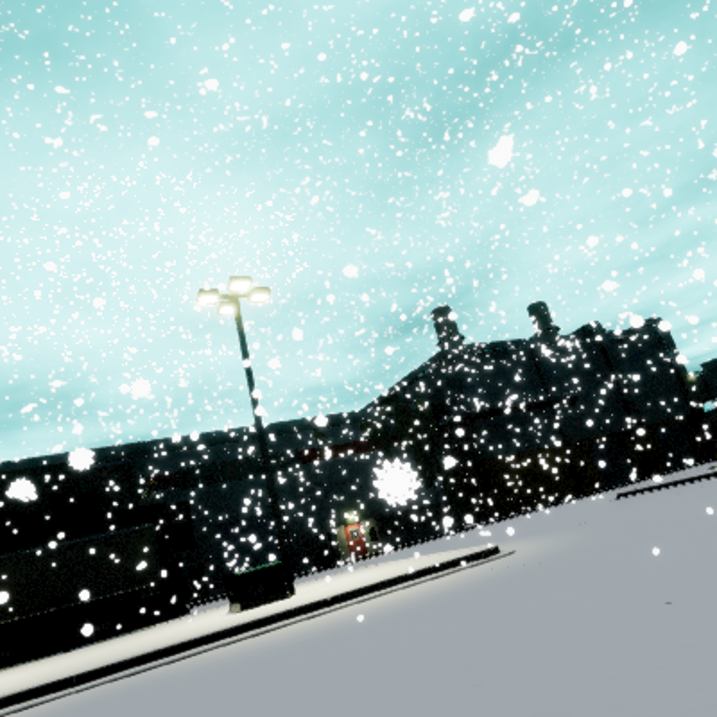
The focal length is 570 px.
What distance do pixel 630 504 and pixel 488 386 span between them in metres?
31.6

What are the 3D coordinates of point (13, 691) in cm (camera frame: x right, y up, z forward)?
(-597, -577, 1002)

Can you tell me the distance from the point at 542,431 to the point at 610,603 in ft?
168

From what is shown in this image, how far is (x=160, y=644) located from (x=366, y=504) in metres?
33.1

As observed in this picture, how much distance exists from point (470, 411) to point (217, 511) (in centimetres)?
2327

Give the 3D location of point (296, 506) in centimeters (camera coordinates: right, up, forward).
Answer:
(-453, -1090, 4215)

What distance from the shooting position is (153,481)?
38.9 metres

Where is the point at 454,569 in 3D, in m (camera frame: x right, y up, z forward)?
(2.29, -5.04, 13.71)

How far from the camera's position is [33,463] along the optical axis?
119ft

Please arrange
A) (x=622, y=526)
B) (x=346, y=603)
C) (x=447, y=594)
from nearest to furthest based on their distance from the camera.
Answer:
(x=447, y=594), (x=346, y=603), (x=622, y=526)

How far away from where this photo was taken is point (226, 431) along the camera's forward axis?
38612mm

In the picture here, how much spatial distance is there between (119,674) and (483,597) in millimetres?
6699

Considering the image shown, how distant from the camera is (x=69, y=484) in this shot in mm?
26979

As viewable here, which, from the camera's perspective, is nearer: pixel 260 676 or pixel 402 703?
pixel 402 703

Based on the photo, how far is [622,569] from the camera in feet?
25.7

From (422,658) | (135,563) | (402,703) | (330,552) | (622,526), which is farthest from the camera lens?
(330,552)

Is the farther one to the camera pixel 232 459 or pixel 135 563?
pixel 232 459

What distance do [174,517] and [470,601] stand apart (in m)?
23.2

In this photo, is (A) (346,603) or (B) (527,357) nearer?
(A) (346,603)

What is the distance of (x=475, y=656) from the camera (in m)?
5.19

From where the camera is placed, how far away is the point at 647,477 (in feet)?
177

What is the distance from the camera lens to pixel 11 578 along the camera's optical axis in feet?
69.6

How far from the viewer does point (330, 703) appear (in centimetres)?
487
